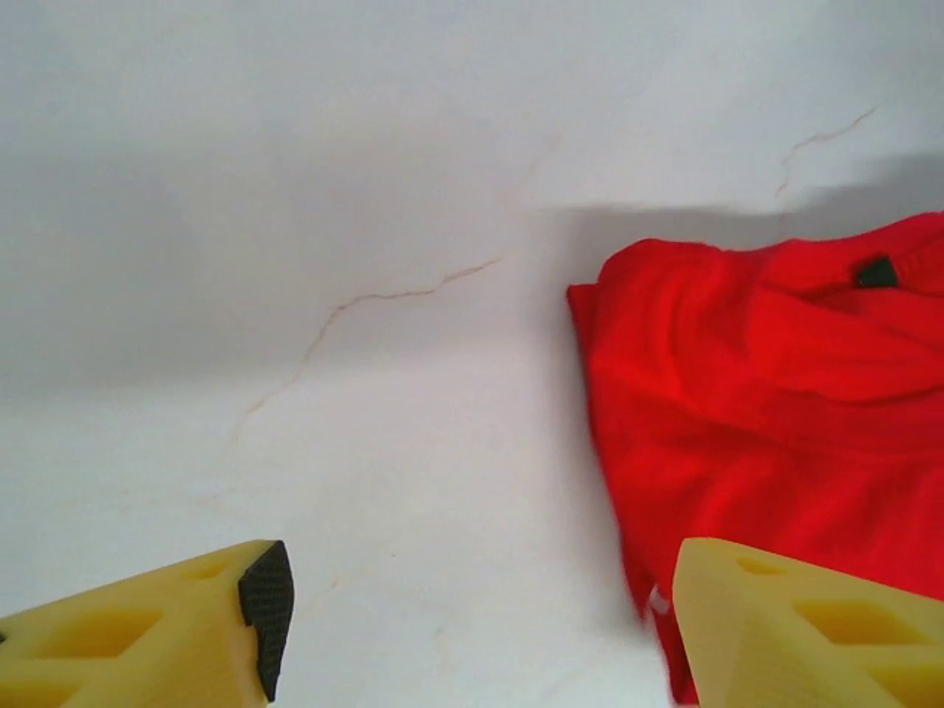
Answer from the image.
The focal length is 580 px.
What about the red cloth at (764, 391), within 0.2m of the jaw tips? Yep
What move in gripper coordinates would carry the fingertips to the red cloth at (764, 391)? Right by 0.111m, down by 0.039m, forward by 0.127m
